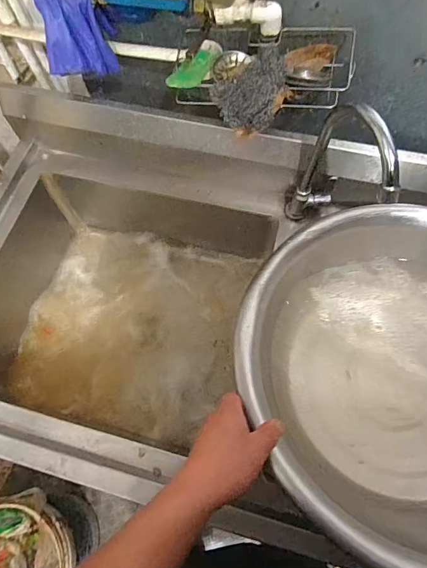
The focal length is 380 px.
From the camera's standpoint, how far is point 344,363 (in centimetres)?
58.5

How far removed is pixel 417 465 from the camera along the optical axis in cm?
52.7

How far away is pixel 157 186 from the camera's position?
0.757m

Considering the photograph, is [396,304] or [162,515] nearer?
[162,515]

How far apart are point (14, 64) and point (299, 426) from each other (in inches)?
36.56

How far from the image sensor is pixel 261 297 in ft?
1.713

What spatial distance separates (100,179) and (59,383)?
43.6 centimetres

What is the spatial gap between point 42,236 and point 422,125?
783 mm

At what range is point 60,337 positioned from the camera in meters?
0.844

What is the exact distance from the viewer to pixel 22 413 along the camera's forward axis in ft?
1.964

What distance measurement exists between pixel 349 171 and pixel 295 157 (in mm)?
147

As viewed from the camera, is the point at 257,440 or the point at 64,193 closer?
the point at 257,440

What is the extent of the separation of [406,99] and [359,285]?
31.8 centimetres

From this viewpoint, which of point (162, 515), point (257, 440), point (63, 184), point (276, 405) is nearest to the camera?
point (162, 515)

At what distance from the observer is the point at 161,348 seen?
852 mm

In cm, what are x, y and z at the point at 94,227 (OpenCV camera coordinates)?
(-30.6, -14.6, 95.4)

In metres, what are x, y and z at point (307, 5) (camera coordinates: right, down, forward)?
(0.138, -0.410, 0.538)

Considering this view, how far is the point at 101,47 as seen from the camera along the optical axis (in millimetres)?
607

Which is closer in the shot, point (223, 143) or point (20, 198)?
point (223, 143)

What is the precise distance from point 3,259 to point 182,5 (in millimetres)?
549

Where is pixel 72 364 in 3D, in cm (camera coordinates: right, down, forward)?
(-30.6, 17.3, 82.3)

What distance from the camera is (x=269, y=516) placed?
52.0 centimetres

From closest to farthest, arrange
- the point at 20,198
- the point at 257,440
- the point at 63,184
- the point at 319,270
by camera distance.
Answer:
the point at 257,440
the point at 319,270
the point at 20,198
the point at 63,184
